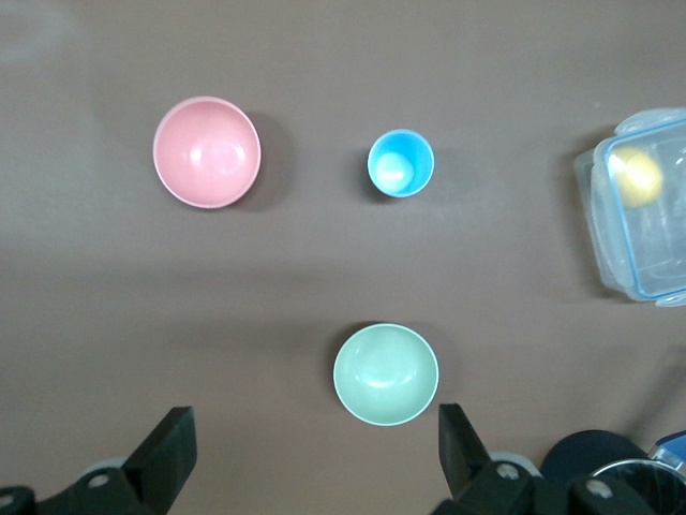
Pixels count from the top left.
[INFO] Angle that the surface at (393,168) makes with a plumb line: 85 deg
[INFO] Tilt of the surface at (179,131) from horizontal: 47 deg
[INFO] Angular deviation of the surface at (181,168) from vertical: 49 deg
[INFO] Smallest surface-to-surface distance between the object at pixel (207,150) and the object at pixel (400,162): 13.7 centimetres
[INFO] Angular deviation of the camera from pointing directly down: 5 deg
